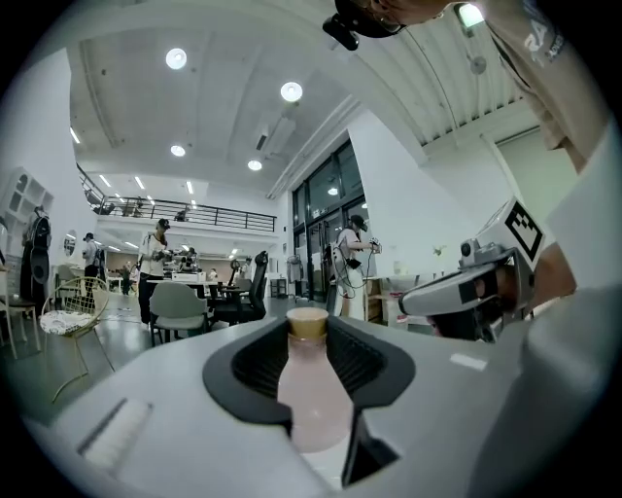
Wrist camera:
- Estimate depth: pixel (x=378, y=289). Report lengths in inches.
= 89.7
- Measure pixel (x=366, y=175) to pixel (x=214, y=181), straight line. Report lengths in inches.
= 228.9
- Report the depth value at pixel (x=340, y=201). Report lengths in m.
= 3.800
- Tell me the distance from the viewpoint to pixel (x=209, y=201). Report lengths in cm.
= 520.5
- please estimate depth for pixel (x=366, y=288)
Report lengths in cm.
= 212.2
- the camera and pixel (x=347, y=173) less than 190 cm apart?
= no
